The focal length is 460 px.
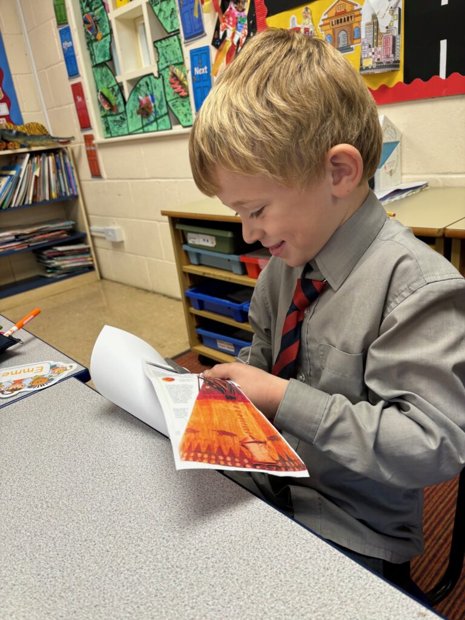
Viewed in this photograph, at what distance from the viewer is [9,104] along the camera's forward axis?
11.2ft

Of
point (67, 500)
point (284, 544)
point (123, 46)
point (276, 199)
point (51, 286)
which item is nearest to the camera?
point (284, 544)

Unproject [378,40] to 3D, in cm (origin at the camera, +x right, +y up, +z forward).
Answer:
(49, 90, 154)

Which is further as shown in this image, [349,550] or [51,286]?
[51,286]

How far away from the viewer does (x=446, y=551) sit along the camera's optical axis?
3.80 ft

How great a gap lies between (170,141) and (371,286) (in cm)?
226

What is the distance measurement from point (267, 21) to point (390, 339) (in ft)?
5.74

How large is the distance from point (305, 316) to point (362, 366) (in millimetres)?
129

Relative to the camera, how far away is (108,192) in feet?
10.8

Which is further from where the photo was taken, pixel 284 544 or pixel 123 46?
pixel 123 46

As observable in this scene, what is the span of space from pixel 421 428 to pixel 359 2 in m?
1.54

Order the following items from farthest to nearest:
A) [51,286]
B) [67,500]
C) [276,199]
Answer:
[51,286], [276,199], [67,500]

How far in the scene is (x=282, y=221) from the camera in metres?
0.65

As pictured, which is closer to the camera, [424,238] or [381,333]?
[381,333]

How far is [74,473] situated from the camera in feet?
1.88

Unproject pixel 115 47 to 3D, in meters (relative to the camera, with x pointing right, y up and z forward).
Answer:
(-0.68, 1.54, 2.70)

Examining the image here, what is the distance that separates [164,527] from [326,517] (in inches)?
11.4

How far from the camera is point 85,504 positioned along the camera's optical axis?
0.52 m

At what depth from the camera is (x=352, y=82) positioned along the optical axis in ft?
1.98

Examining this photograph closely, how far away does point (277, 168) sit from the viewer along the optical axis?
1.97 ft

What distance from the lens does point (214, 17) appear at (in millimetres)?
2094

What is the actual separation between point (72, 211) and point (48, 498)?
3528 millimetres

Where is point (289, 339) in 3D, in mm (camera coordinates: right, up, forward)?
(93, -48, 752)
